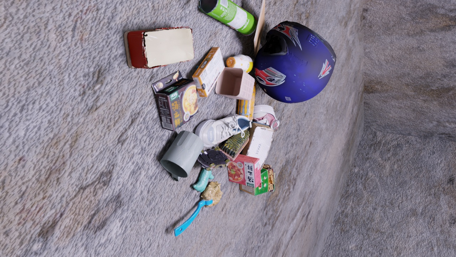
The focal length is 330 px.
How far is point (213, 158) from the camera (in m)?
1.01
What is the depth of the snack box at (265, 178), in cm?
128.7
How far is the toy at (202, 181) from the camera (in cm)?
105.0
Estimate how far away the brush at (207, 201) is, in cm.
102.4
